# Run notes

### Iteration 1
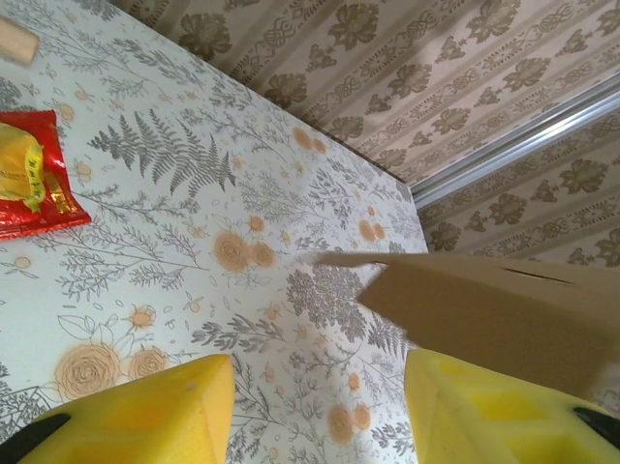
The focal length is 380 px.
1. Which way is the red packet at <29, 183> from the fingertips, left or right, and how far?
20.9 centimeters left
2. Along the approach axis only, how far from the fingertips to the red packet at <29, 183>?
19.0 centimeters

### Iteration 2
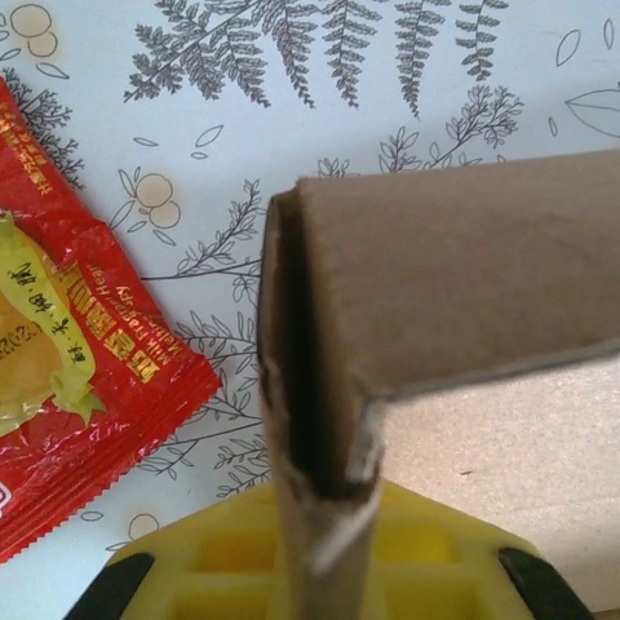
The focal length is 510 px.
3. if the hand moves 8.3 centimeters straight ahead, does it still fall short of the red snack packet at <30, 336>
no

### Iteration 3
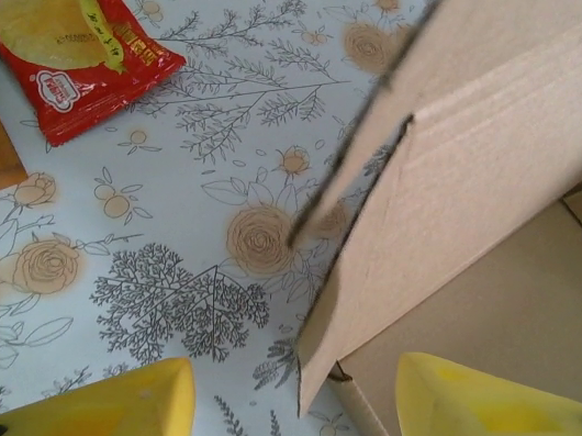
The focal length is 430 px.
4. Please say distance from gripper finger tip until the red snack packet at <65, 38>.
21.9 centimeters
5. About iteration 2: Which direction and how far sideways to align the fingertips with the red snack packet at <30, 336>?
7.6 centimeters left
